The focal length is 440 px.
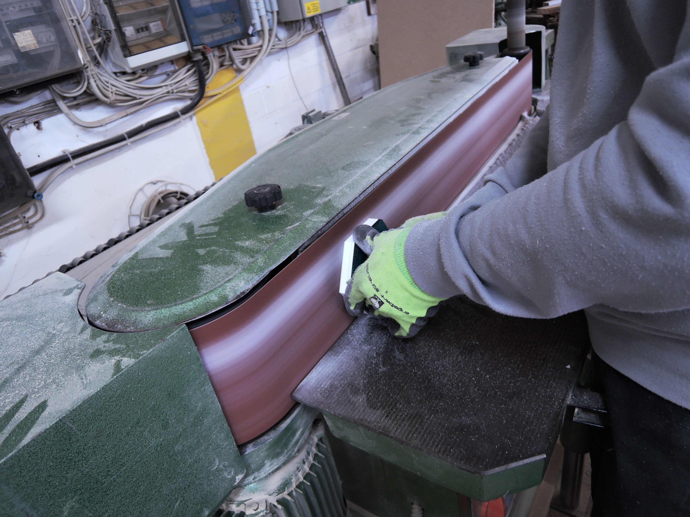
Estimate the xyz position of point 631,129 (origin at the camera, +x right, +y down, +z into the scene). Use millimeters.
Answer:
(256, -115, 397)

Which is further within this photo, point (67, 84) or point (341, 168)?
point (67, 84)

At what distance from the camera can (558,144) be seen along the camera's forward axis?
587mm

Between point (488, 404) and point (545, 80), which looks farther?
point (545, 80)

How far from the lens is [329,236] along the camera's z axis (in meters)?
0.70

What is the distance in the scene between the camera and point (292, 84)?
3182 millimetres

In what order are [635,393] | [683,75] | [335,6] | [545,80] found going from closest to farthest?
[683,75] → [635,393] → [545,80] → [335,6]

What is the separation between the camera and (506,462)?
1.70 feet

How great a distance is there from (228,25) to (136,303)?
2462 mm

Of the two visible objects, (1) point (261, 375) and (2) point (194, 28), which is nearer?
(1) point (261, 375)

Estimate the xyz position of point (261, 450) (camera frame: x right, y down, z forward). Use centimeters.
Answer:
(-12, 27, 63)

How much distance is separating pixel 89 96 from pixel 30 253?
2.59ft

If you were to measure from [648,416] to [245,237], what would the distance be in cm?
60

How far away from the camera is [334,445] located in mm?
872

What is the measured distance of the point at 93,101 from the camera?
2170 millimetres

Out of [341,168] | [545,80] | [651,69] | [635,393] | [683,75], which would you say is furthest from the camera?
[545,80]

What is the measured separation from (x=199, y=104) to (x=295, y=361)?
2348mm

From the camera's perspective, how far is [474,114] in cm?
118

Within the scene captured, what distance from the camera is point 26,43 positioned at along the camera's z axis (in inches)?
68.6

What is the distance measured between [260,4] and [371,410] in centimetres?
279

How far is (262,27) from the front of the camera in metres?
2.81

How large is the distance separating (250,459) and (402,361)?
0.26 m

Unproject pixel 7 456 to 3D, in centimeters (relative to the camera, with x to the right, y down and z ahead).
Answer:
(-29, 17, 38)
